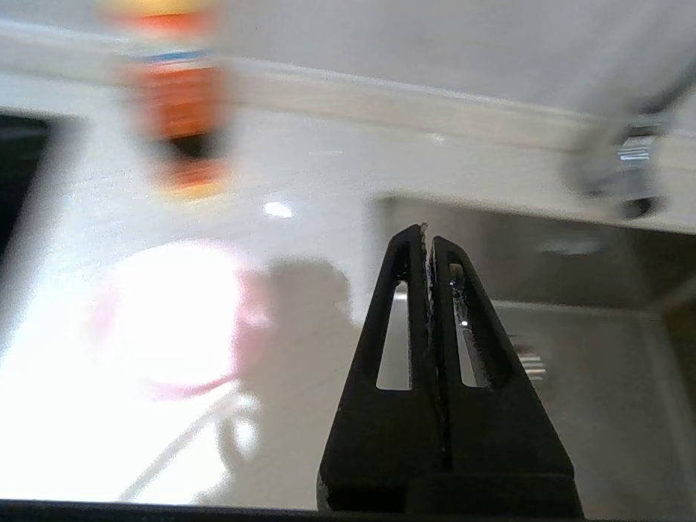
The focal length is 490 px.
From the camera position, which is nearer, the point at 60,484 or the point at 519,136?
the point at 60,484

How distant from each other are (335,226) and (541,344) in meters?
0.412

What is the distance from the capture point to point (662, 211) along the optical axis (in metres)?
0.578

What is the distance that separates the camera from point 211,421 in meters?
0.374

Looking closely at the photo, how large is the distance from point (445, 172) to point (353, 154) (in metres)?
0.105

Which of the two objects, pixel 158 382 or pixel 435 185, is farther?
pixel 435 185

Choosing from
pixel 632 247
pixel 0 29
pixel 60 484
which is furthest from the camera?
pixel 632 247

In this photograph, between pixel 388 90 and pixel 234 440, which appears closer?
pixel 234 440

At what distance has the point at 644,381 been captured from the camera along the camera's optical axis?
0.707 meters

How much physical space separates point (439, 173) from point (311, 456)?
0.327m

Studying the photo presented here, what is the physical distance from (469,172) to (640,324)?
440 mm

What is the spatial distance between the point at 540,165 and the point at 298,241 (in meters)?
0.315

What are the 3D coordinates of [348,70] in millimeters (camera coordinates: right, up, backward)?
(2, 202, -518)

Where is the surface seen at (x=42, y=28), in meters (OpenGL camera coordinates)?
(-0.292, 0.223, -0.481)

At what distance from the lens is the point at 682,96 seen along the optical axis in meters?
0.438

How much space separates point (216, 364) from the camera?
39.5cm

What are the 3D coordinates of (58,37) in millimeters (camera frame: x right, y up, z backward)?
(-278, 216, -484)

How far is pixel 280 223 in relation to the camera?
471 millimetres

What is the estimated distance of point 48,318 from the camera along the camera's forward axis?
393 mm

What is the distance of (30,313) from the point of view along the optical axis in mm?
392

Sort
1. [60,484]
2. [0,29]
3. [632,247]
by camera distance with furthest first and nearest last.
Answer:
1. [632,247]
2. [0,29]
3. [60,484]

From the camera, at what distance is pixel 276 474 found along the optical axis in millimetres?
362

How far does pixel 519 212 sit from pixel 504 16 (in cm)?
20.1
